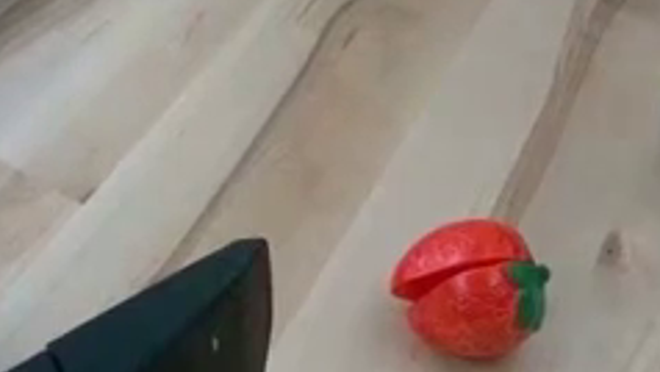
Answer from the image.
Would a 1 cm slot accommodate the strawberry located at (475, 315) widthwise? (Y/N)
N.
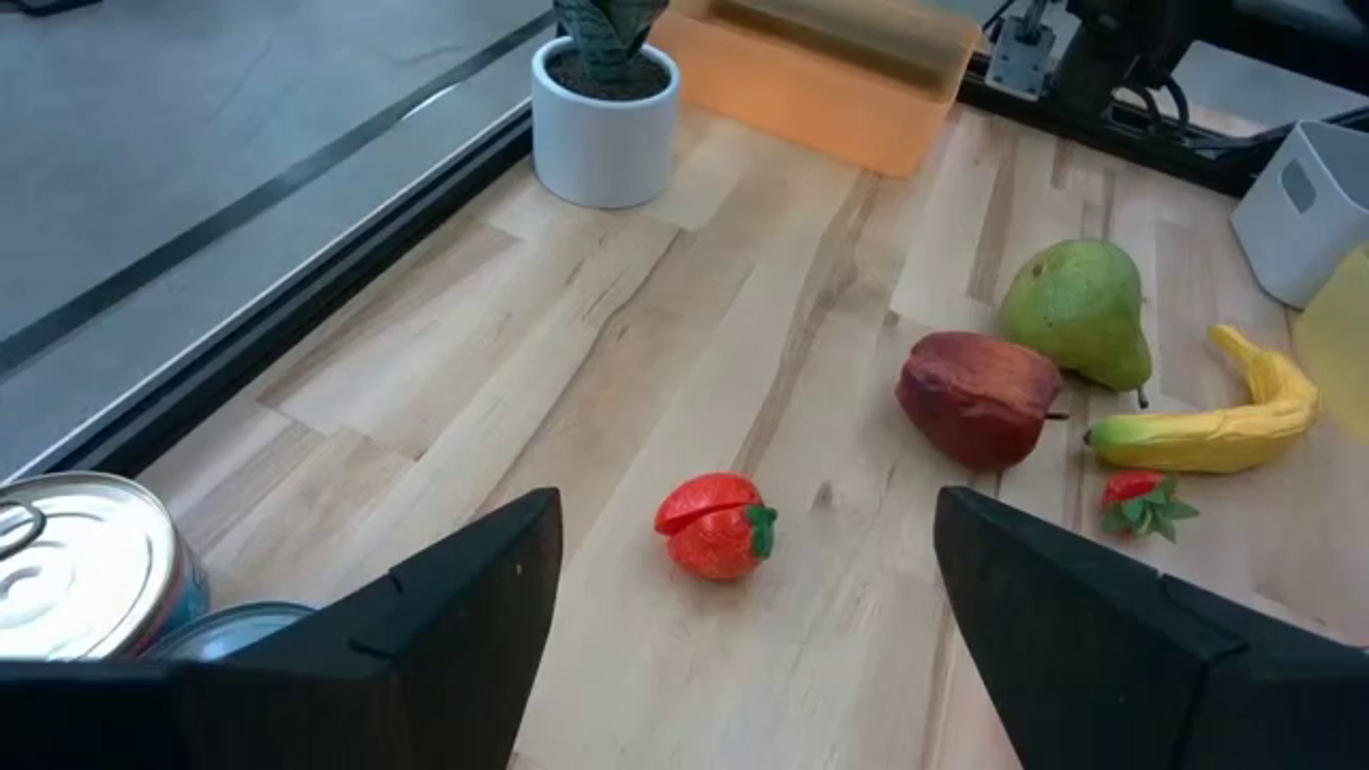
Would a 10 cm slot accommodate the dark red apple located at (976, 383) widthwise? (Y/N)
Y.
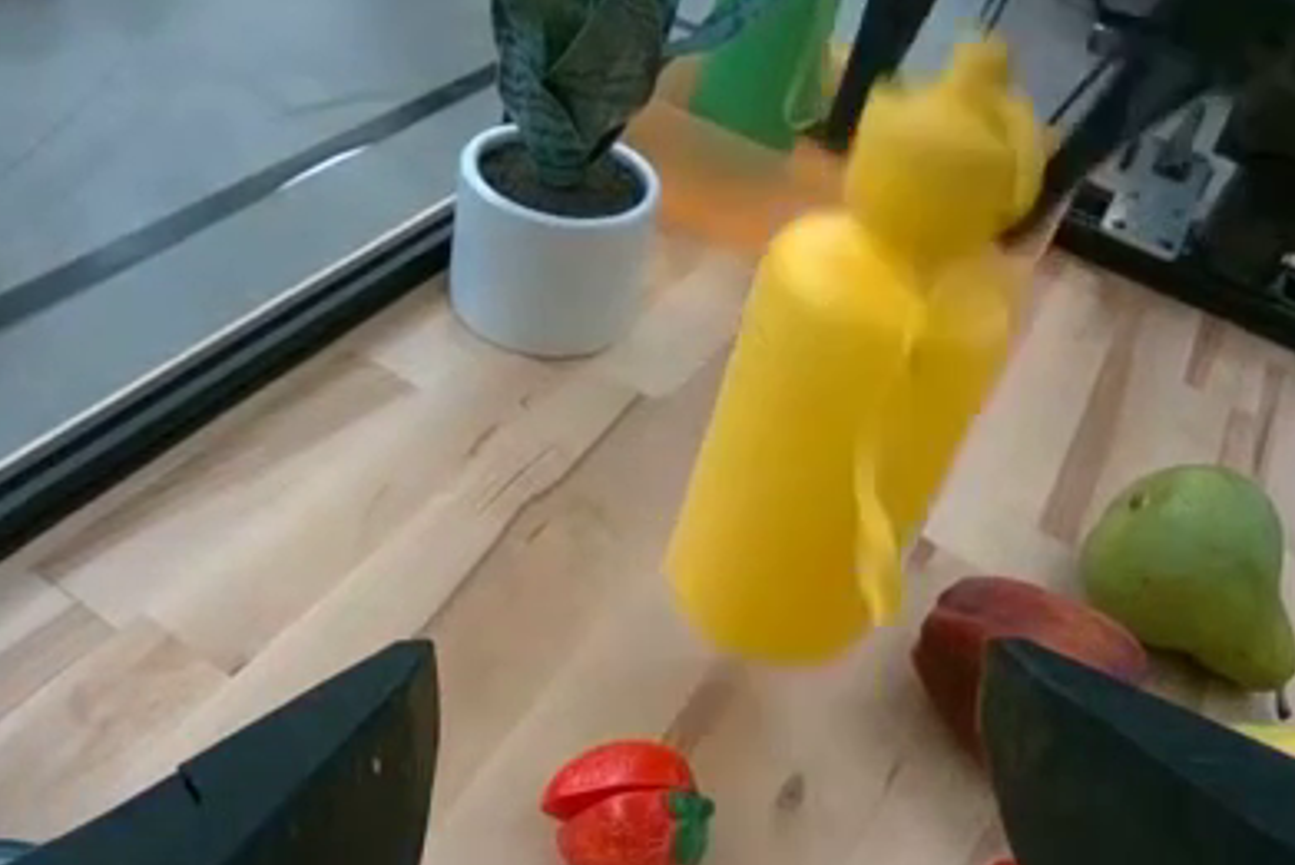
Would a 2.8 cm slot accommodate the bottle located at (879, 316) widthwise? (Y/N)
N.
